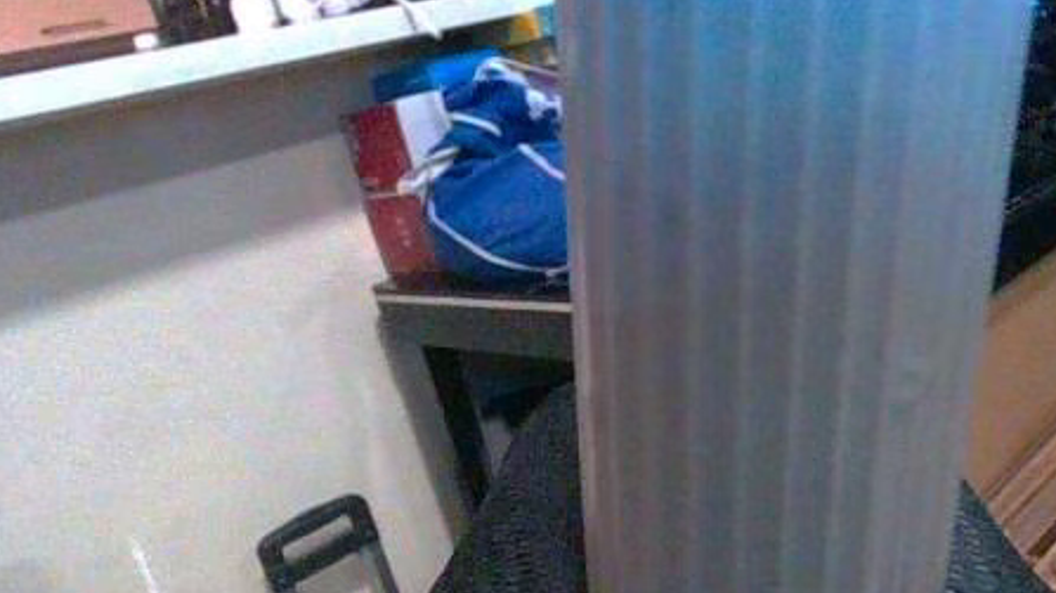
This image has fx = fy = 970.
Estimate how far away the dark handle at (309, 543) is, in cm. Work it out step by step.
Real size: about 14.5 cm
Edge pixels: (263, 570), (370, 510)
Size in the image = sqrt((370 - 263)^2 + (570 - 510)^2) = 123 px
Depth = focal length * real size / size in the image = 970 * 14.5 / 123 = 114.3 cm
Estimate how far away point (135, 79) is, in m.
0.904
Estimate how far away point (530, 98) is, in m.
1.070
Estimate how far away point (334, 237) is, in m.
1.224
